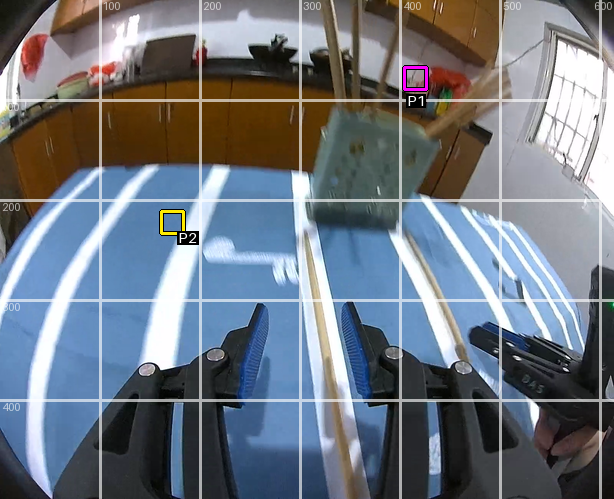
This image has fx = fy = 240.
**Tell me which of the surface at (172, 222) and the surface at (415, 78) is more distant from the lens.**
surface at (415, 78)

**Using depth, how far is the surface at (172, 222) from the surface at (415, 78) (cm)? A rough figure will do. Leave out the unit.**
220

